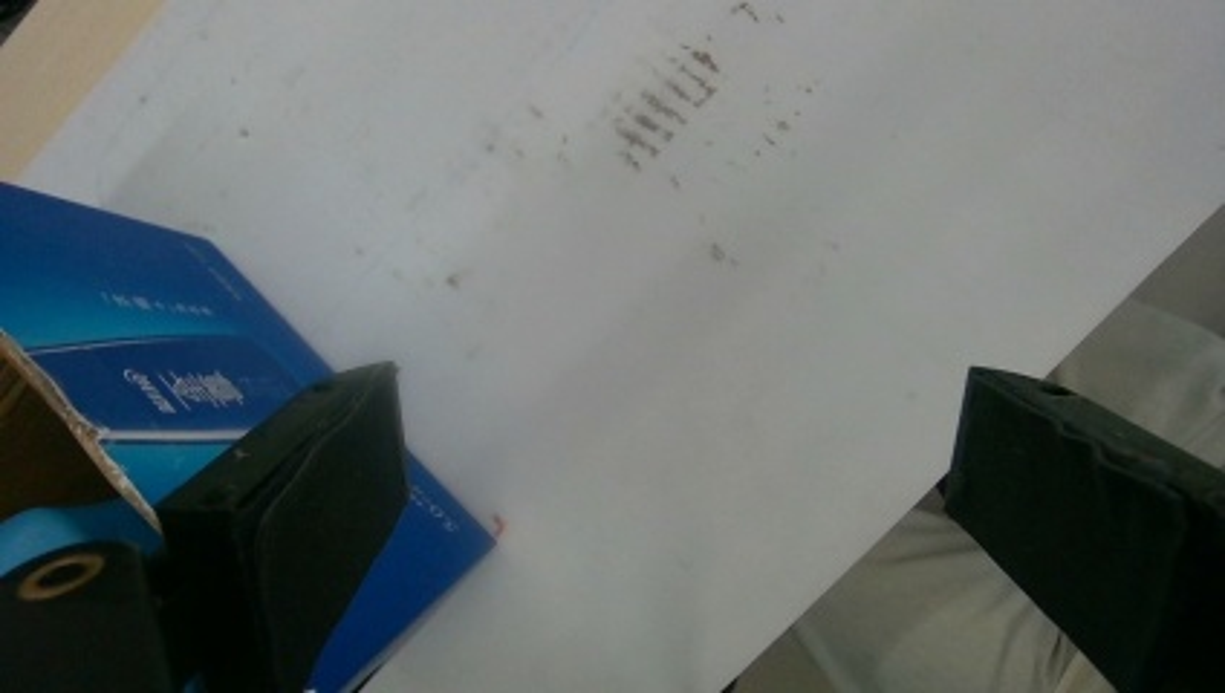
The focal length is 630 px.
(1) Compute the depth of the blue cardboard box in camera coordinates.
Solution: 241 mm.
